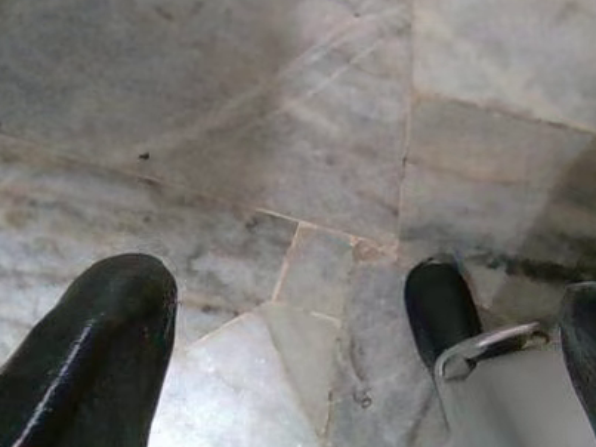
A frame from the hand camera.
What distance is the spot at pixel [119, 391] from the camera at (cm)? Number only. 7.5
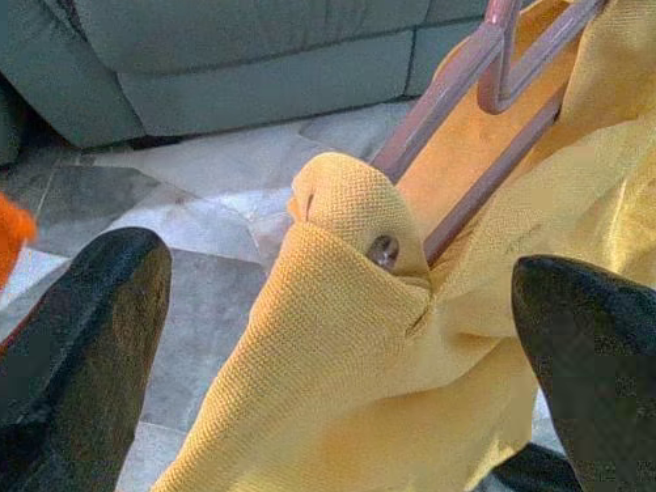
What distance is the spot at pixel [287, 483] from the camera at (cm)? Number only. 13.7
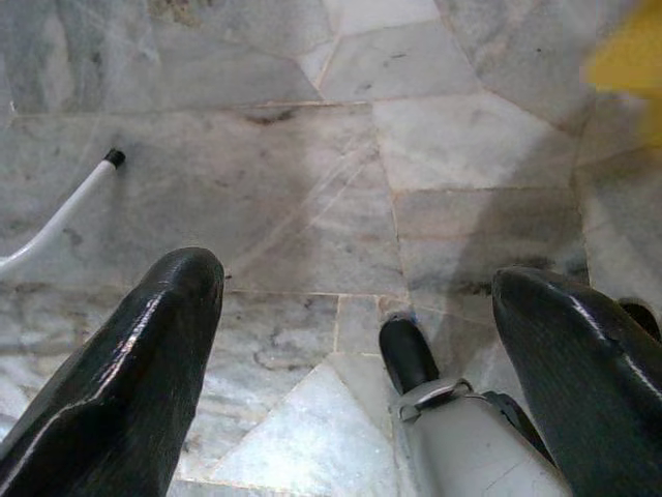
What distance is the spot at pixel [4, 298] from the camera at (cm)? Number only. 75.3
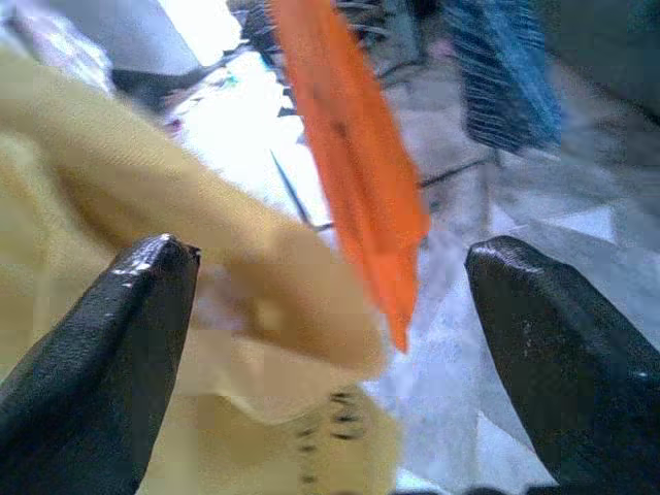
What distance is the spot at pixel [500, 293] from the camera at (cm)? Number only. 8.6
